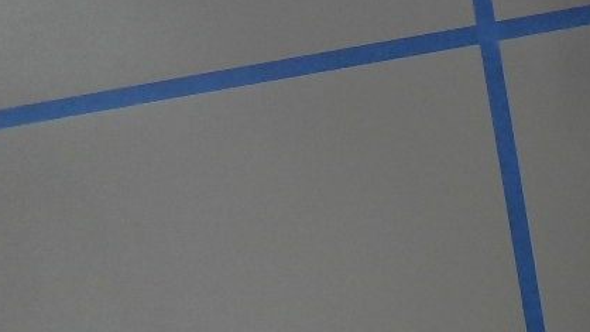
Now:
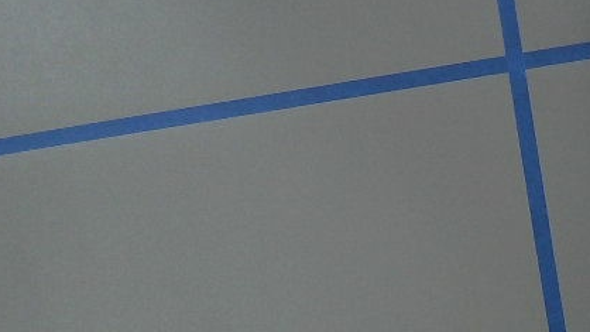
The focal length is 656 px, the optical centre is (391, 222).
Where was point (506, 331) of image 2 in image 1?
[479, 328]
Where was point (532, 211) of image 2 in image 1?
[507, 197]
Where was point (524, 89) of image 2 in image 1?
[497, 63]
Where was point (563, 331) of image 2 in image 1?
[541, 327]
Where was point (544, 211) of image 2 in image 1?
[519, 197]
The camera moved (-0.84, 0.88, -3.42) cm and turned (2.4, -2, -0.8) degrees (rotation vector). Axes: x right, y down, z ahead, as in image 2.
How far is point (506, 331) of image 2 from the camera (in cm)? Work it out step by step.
In image 1: (479, 328)
Lens distortion: small
Corrected for the turn = (479, 328) rotated by (-2.4, 2, 0.8) degrees = (502, 358)
Parallax in y = 358 - 331 = 27 px
Pixels from centre = 358 - 222 = 136 px
Depth = (focal length × move down - pixels from centre × move ahead) / parallax = (656 × 0.88 - 136 × (-3.42)) / 27 = (577.28 - (-465.12)) / 27 = 1042.4 / 27 = 38.6 cm
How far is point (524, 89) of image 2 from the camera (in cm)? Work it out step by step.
In image 1: (497, 63)
Lens distortion: small
Corrected for the turn = (497, 63) rotated by (-2.4, 2, 0.8) degrees = (522, 93)
Parallax in y = 93 - 89 = 4 px, too small to triangulate
Depth ≈ 38.0 cm
